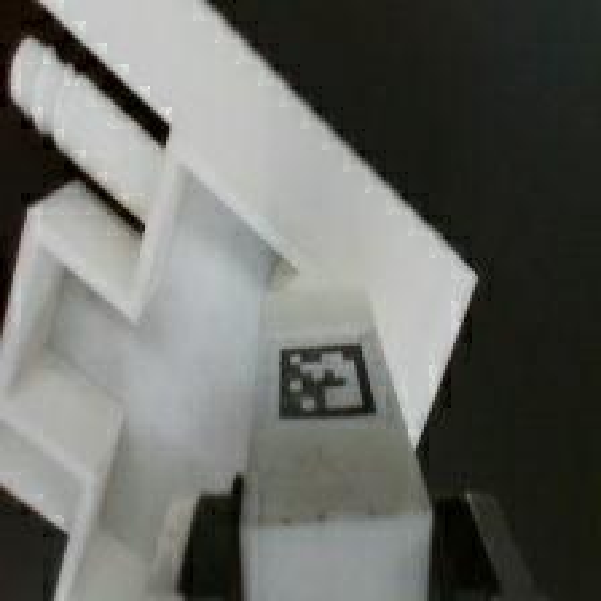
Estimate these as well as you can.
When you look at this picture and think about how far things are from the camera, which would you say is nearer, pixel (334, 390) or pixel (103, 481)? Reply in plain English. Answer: For pixel (334, 390) versus pixel (103, 481), closer to the camera is pixel (334, 390).
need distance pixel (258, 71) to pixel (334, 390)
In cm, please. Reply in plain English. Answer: The distance of pixel (258, 71) from pixel (334, 390) is about 6.1 cm.
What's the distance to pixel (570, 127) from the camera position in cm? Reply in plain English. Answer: From the lens, pixel (570, 127) is about 15.1 cm away.
